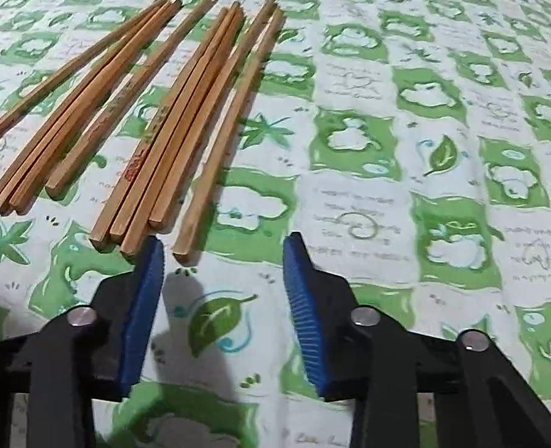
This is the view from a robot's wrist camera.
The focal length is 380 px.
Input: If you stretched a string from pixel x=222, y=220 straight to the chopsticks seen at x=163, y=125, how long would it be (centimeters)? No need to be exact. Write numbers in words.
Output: Six centimetres
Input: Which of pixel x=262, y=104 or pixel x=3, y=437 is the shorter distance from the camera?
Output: Pixel x=3, y=437
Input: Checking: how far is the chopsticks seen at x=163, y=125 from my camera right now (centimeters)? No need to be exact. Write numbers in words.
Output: Seventeen centimetres
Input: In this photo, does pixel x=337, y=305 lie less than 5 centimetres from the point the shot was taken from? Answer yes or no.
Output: No
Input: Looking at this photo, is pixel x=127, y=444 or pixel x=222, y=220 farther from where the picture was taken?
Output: Pixel x=222, y=220
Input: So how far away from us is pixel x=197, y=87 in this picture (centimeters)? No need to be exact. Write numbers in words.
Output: Nineteen centimetres
